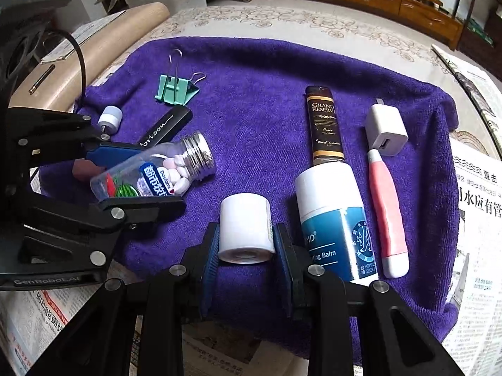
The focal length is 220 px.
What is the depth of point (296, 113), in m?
0.17
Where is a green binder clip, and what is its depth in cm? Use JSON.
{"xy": [174, 90], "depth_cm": 18.5}
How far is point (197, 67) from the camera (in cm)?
21.7
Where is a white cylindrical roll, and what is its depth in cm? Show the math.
Position in the image: (245, 225)
Endpoints: (219, 228), (272, 228)
Size in pixels = 272 - 219 = 53 px
True size ≈ 2.7 cm
Distance = focal length · true size / size in pixels = 220 · 2.7 / 53 = 11.2 cm
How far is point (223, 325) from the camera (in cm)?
10.7
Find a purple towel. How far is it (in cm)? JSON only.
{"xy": [249, 106], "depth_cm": 18.0}
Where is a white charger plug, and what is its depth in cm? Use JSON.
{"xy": [386, 131], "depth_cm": 12.2}
